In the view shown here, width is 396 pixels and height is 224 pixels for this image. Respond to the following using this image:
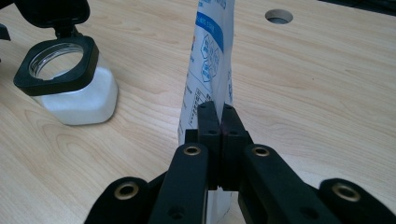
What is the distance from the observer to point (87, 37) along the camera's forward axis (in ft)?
0.76

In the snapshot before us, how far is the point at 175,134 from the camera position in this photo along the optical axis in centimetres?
24.5

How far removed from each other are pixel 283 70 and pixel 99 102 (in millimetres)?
251

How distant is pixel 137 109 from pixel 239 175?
8.46 inches

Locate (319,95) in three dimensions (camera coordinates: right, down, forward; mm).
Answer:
(160, -21, 265)

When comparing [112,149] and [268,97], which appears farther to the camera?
[268,97]

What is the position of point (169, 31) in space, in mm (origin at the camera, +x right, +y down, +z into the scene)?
(-51, -145, 365)

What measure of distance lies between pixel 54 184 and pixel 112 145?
7.1cm

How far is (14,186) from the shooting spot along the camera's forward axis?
0.22 metres

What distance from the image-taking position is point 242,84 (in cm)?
28.4

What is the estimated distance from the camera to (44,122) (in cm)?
26.8

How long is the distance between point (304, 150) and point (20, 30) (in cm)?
54.2

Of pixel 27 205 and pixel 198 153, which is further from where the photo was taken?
pixel 27 205

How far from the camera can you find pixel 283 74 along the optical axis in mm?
289

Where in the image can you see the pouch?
(210, 60)

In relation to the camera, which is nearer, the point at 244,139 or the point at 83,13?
the point at 244,139

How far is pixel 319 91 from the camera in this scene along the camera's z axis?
0.27 metres

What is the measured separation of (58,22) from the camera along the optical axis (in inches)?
9.11
